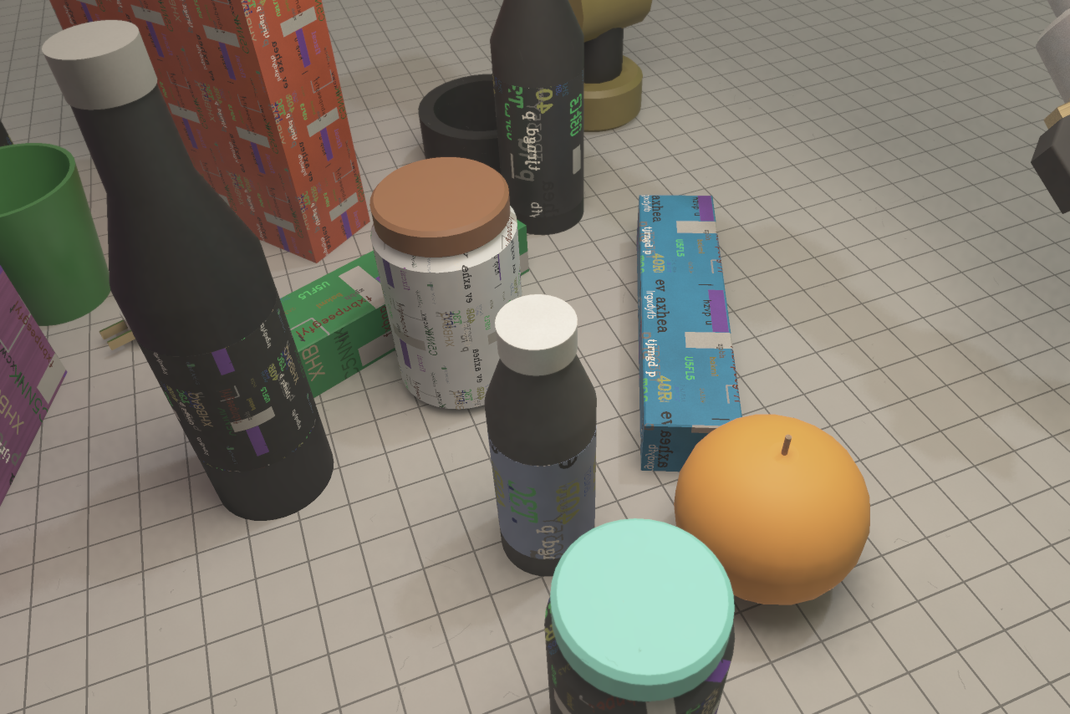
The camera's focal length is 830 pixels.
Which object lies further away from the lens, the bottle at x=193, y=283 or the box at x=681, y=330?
box
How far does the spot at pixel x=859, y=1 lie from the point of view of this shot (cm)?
82.4
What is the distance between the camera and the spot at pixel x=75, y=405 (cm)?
47.3
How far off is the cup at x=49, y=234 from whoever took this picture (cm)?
48.0
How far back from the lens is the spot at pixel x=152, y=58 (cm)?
51.2
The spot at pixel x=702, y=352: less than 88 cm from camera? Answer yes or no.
Yes
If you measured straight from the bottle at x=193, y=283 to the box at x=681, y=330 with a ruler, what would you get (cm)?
24.5
